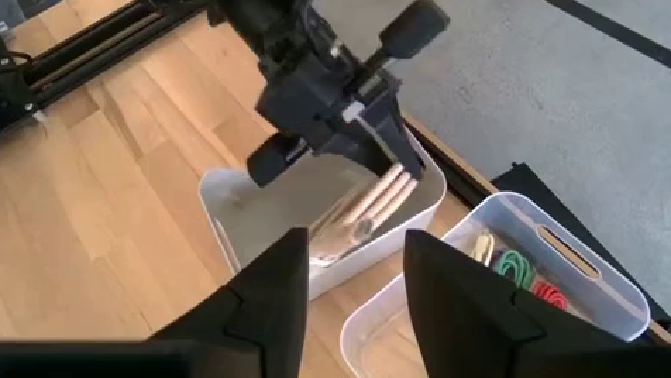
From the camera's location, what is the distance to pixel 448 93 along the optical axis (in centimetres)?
157.0

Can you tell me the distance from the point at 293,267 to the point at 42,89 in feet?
2.103

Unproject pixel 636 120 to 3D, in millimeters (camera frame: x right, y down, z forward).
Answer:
(944, -215, 1458)

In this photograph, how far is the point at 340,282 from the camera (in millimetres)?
439

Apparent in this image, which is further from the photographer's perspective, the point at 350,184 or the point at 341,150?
the point at 350,184

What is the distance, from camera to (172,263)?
46.8cm

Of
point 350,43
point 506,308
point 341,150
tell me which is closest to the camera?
point 506,308

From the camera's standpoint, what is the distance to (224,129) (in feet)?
1.777

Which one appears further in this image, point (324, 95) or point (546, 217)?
point (546, 217)

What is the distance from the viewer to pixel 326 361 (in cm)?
41.1

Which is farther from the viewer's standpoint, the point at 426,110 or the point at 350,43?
the point at 350,43

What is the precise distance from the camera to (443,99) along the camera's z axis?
1.559 m

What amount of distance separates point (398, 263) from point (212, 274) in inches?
7.28

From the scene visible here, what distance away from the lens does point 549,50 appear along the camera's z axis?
5.316ft

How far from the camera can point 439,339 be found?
0.087 metres

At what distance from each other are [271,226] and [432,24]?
264 millimetres

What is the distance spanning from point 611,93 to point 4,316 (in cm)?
168.5

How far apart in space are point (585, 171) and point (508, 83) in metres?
0.386

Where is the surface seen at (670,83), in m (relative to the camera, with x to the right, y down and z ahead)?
(1.089, -0.342, 1.509)

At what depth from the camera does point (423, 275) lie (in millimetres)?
93

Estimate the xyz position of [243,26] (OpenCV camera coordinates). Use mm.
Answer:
(-68, -121, 332)

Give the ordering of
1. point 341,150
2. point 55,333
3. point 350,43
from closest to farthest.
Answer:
point 341,150
point 55,333
point 350,43

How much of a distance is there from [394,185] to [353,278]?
127 millimetres
